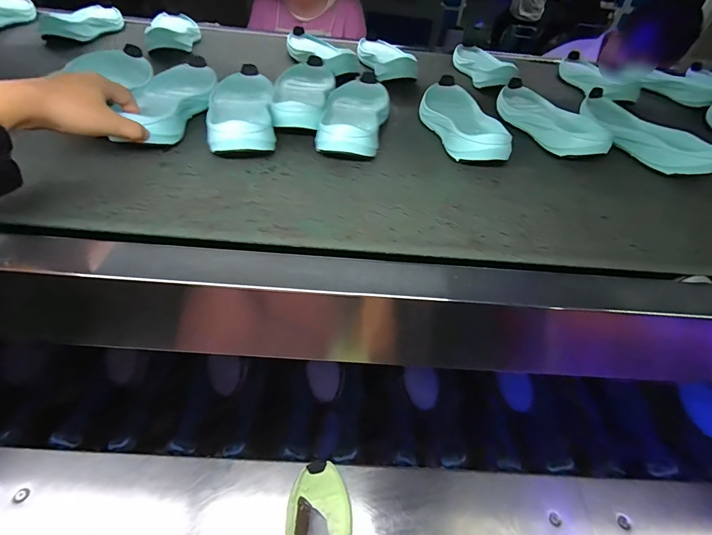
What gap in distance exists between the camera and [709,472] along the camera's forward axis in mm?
685

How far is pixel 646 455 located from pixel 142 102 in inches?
39.41

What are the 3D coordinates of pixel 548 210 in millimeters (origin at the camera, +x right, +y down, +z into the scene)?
(209, -63, 397)

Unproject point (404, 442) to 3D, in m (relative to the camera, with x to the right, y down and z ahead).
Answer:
(0.092, 0.329, 0.686)

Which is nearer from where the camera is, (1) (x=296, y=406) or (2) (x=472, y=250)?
(2) (x=472, y=250)

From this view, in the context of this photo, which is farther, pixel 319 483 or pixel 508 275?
pixel 319 483

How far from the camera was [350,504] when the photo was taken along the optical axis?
0.524 m

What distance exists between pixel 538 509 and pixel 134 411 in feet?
2.332

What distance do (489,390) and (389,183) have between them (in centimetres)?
53.0

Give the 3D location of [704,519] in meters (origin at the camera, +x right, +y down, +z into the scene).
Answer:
(0.562, 0.407, 0.589)

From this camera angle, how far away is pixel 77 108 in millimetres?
316

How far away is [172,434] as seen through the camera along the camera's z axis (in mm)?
637

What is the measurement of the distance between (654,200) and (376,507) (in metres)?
0.555

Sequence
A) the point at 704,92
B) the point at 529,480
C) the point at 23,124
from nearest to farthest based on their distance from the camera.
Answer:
the point at 23,124 → the point at 529,480 → the point at 704,92

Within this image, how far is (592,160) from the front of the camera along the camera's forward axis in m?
0.481

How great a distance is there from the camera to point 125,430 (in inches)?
25.85

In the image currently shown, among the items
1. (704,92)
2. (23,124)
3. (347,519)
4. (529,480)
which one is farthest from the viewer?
(704,92)

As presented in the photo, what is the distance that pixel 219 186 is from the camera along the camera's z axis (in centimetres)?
37.9

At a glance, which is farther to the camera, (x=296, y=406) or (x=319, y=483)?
(x=296, y=406)

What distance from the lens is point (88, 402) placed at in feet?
2.216

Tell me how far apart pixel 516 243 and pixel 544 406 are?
51.5cm

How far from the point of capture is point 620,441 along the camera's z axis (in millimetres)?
674

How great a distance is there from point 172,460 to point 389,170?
0.553 m
